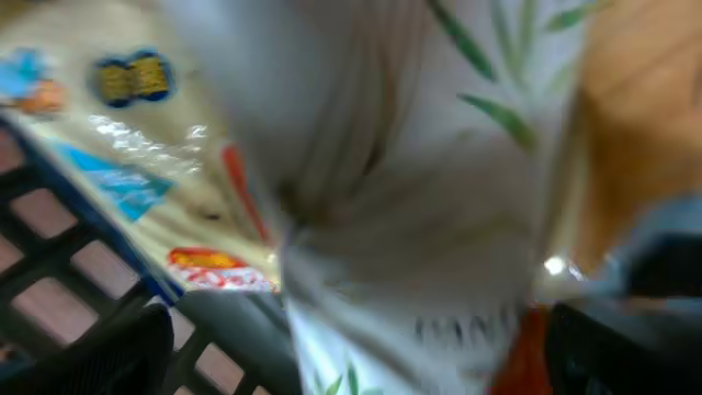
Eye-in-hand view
Report the depth value at the spot at pixel (261, 341). (Unit: cm) Roughly is fine. -> 19
Tell me how far into the scene the spot at pixel (25, 194) sits, measured from the camera. (Unit: cm) Roughly is fine. -> 15
Pick the nearer of the spot at pixel (618, 108) and the spot at pixel (4, 203). -> spot at pixel (618, 108)
How far is the spot at pixel (20, 177) from where the picture was taken? (Unit: cm) Roughly is fine. -> 15
Roughly how far is the spot at pixel (4, 203) from the spot at pixel (261, 341) in the actual scene? (Unit: cm) Roughly is fine. -> 13
Tell me the distance between the spot at pixel (20, 177) and the spot at pixel (618, 108). (Unit: cm) Roughly is fine. -> 23
